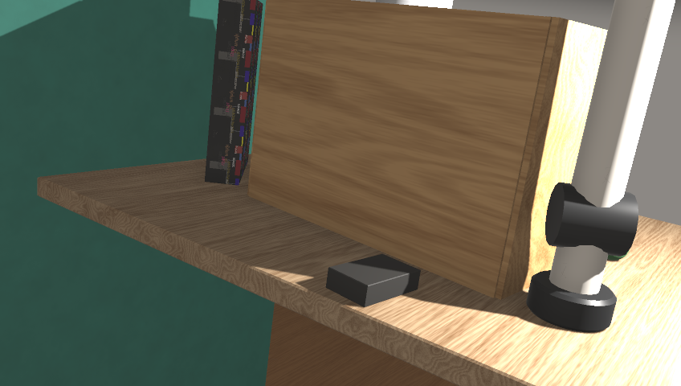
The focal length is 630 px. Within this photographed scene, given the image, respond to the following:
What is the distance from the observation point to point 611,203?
2.019 ft

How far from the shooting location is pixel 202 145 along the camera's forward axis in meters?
1.421

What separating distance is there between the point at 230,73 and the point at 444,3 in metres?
0.351

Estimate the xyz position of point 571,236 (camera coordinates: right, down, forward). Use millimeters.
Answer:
(229, 43, 622)

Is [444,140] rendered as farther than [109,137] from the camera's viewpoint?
No

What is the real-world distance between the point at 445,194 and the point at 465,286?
4.25 inches

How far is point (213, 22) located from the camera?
4.455 feet

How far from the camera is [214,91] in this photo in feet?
3.217

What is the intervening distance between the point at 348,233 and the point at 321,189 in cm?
7.4

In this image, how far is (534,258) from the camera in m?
0.728

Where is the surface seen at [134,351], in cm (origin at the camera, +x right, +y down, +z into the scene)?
(-46.3, 35.5, 140.6)

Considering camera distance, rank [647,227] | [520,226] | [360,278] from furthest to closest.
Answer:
[647,227]
[520,226]
[360,278]

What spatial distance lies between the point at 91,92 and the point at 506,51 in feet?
2.674

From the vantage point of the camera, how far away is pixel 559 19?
0.617 metres

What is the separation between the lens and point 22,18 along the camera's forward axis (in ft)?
3.373

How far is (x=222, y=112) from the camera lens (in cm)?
98.9

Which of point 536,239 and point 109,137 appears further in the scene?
point 109,137
